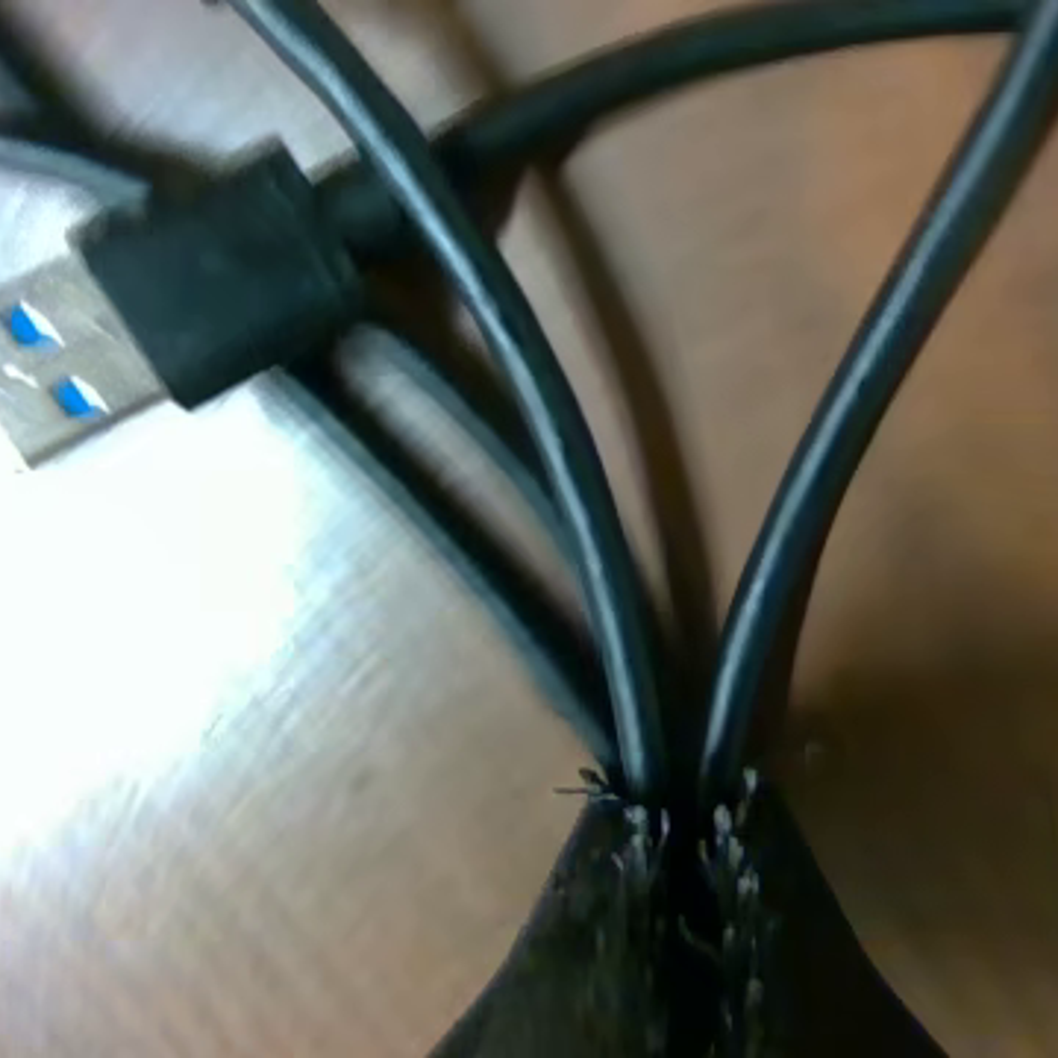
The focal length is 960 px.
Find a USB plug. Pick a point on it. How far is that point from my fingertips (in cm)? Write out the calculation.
Where the fingertips would meet: at (659, 875), depth ≈ 9.5 cm
USB plug: at (57, 365), depth ≈ 8.5 cm
Ahead = object depth − fingertip depth = 8.5 − 9.5 = -1.0 cm
Right of the fingertips ≈ -5.4 cm
Down from the fingertips ≈ -4.9 cm
Distance = √(ahead² + right² + down²) = √((-1.0)² + (-5.4)² + (-4.9)²) = 7.4 cm
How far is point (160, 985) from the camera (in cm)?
10.9
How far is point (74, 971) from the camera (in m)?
0.11
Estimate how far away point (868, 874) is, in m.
0.10
